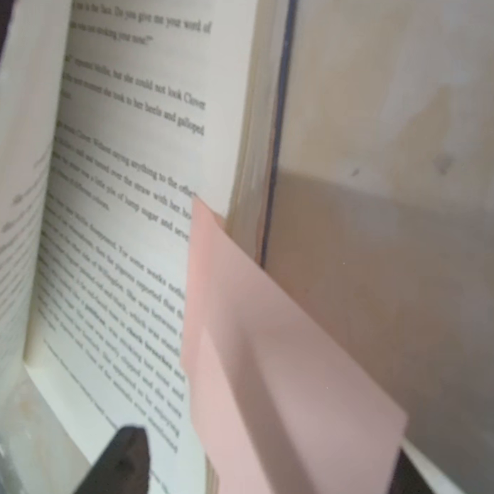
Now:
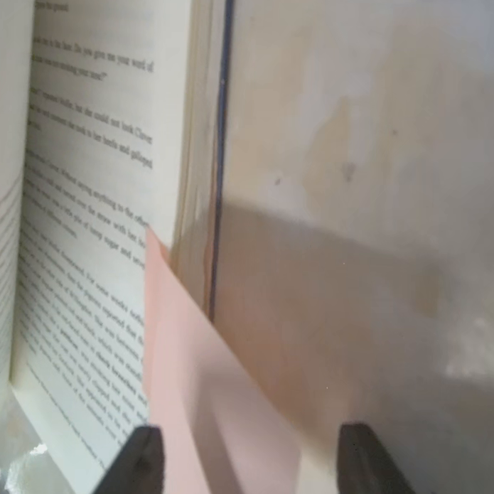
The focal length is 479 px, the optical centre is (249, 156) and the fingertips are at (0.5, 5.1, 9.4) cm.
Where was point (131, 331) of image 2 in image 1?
[169, 305]
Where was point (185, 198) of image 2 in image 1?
[243, 164]
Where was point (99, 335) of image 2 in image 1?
[131, 310]
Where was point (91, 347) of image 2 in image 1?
[121, 323]
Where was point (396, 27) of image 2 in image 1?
out of view
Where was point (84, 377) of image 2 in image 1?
[112, 353]
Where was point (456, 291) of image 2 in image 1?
out of view
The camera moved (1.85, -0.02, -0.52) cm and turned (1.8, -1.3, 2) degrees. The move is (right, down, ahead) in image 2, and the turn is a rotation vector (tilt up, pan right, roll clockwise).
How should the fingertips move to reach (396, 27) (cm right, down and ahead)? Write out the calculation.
Same point in image 1: out of view, so can't triangulate
Depth ≈ 8.2 cm
Right of the camera = (x - centre x) · depth / focal length = (396 - 249) · 8.2 / 479 = 2.5 cm
Down from the camera = (y - centre y) · depth / focal length = (27 - 156) · 8.2 / 479 = -2.2 cm
Offset = (right, down, depth) - fingertips = (2.5, -2.2, 8.2) - (0.5, 5.1, 9.4) = (2.0, -7.3, -1.2) cm
Between the fingers? no
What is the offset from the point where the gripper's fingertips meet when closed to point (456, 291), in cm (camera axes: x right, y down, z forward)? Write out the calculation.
Same point in image 1: out of view, so can't triangulate
Depth ≈ 8.0 cm
Right of the camera ≈ 3.5 cm
Down from the camera ≈ 2.1 cm
Offset = (right, down, depth) - fingertips = (3.5, 2.1, 8.0) - (0.5, 5.1, 9.4) = (3.0, -3.0, -1.4) cm
Between the fingers? no
